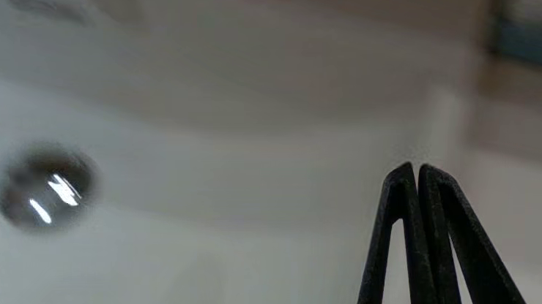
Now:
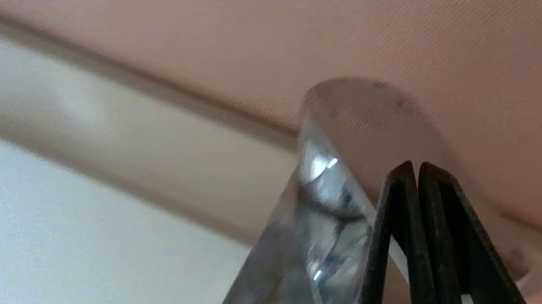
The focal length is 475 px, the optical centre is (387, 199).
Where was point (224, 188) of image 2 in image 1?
out of view
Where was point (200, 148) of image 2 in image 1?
out of view
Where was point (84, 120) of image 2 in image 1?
out of view
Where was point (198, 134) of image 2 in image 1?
out of view
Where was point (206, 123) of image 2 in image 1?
out of view
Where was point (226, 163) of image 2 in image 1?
out of view
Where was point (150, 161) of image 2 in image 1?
out of view
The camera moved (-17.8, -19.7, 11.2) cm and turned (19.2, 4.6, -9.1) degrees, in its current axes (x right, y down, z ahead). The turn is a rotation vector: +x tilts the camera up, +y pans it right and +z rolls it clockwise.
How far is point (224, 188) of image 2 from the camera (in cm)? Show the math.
Match in image 1: out of view, so can't triangulate
Depth ≈ 29.5 cm
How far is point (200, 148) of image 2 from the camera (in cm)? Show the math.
Match in image 1: out of view, so can't triangulate
Depth ≈ 29.4 cm
